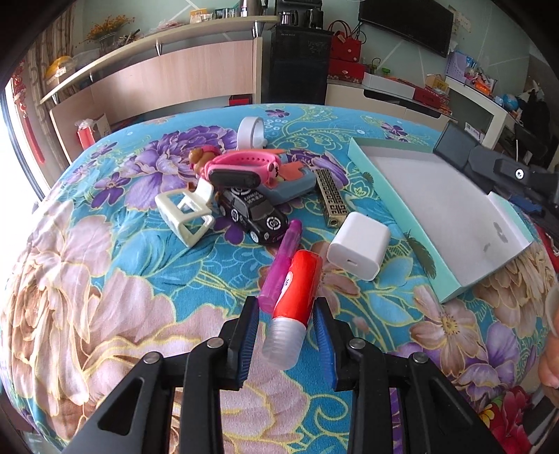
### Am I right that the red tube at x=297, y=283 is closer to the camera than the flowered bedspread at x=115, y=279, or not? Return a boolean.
true

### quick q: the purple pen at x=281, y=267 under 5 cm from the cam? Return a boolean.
false

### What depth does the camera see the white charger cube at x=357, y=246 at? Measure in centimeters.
about 15.1 cm

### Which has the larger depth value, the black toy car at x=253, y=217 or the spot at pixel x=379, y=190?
the spot at pixel x=379, y=190

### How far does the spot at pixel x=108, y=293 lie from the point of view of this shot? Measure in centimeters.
about 13.5 cm

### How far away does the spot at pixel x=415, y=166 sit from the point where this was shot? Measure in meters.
about 0.282 m

